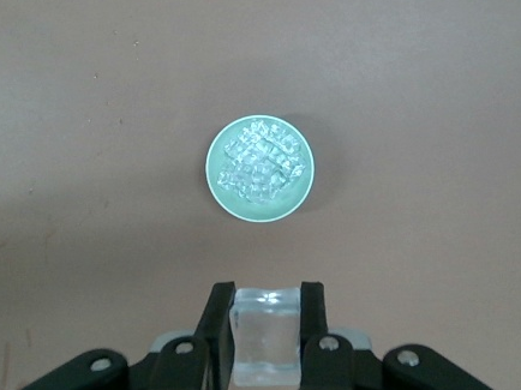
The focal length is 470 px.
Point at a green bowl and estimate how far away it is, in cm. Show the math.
Location: (293, 196)
Endpoints: (222, 130), (298, 207)
Size in pixels = √((298 − 222)² + (207 − 130)²) = 108 px
Real size ≈ 13.5 cm
Distance from the camera = focal length × real size ÷ size in pixels = 470 × 13.5 ÷ 108 = 58.8 cm
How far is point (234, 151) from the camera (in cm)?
59.7
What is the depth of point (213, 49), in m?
0.614
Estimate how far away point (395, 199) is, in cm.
62.7
